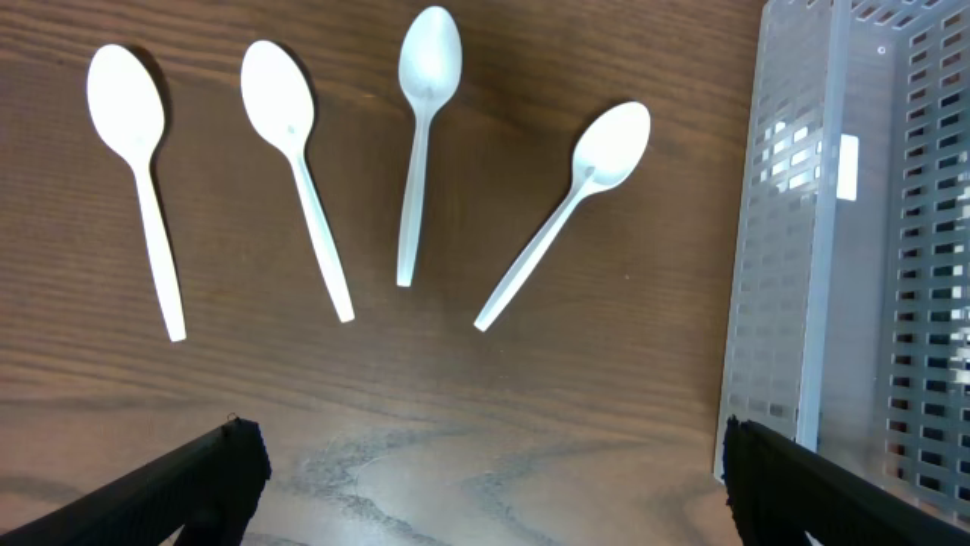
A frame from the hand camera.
For the fingertips to be even with the white plastic utensil located at 126,108, the arm must advance 22 cm.
Viewed through the wrist-mounted camera, the spoon located at 611,144 is displaced vertically from the gripper's boresight by 1 cm up.
To be level with the spoon located at 611,144, the gripper must still advance 24 cm.
